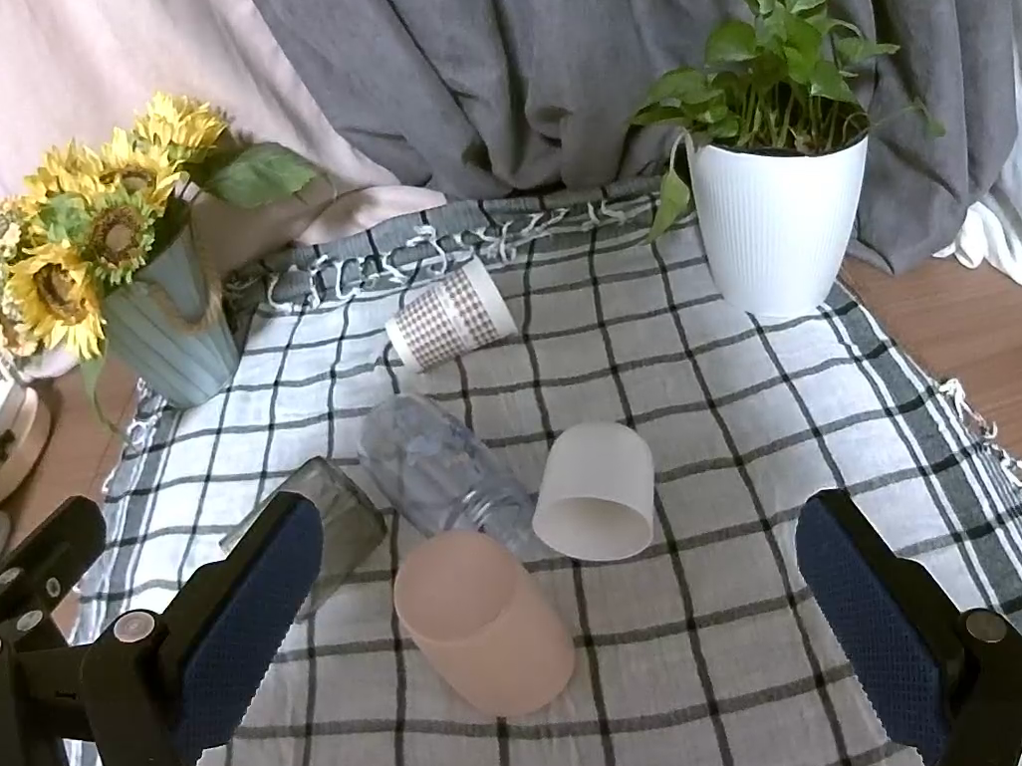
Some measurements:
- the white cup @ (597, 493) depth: 13 inches
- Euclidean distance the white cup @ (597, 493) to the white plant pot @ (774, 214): 9 inches
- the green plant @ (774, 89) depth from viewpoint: 16 inches
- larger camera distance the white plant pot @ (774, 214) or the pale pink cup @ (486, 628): the white plant pot
